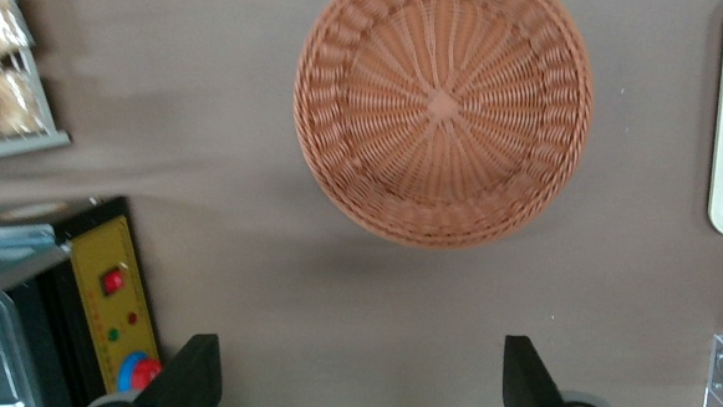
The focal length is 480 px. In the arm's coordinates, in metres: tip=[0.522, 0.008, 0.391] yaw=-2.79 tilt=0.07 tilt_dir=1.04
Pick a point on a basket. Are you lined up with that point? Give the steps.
Basket: pixel (443, 97)
Going straight down, the gripper lands at: (406, 164)
Error right in the picture ≈ 0.040 m
Error up in the picture ≈ 0.071 m
Picture right, in the arm's axes = (cos(yaw), sin(yaw)) = (cos(-2.79), sin(-2.79)) = (-0.939, -0.344)
Picture up, in the arm's axes = (-sin(yaw), cos(yaw)) = (0.344, -0.939)
Move = error right × picture right + error up × picture up = 0.040 × (-0.939, -0.344) + 0.071 × (0.344, -0.939) = (-0.013, -0.080) m
Target = tip + move = (0.522, 0.008) + (-0.013, -0.080) = (0.509, -0.072) m
Length of the move = √((-0.013)² + (-0.080)²) = 0.081 m
Lined up (within 0.02 m)? 0.081 ≥ 0.02, so no
